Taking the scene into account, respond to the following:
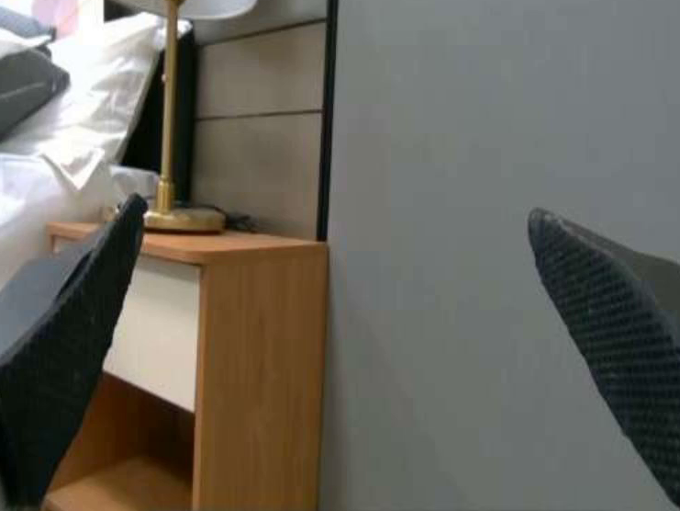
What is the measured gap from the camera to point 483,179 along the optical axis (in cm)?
67.1

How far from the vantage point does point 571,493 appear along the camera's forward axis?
62.3 cm

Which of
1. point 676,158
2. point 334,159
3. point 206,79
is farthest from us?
point 206,79

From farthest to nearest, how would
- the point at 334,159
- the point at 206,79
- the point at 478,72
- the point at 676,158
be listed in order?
the point at 206,79
the point at 334,159
the point at 478,72
the point at 676,158

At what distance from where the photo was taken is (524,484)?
0.653 m

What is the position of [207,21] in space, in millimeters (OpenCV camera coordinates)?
(-293, -388, 954)

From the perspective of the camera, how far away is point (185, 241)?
0.634 meters

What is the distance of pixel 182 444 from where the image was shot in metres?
0.966

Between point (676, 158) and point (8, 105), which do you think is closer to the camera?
point (676, 158)

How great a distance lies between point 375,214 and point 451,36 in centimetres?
24.0

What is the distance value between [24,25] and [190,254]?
1046mm

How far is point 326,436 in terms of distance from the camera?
825 millimetres

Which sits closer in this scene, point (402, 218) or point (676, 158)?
point (676, 158)

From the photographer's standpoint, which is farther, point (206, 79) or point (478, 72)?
point (206, 79)

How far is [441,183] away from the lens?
703 millimetres

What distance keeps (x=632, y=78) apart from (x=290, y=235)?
55.8 centimetres

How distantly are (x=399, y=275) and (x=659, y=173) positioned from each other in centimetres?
35.4

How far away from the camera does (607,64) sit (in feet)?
1.926

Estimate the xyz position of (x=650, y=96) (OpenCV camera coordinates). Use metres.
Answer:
(0.378, -0.146, 0.567)

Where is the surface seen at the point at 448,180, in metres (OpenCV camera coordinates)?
(0.164, -0.086, 0.697)

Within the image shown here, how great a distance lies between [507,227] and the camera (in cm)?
65.6

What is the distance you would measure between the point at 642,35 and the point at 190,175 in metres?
0.840

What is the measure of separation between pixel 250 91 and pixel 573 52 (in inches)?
22.66
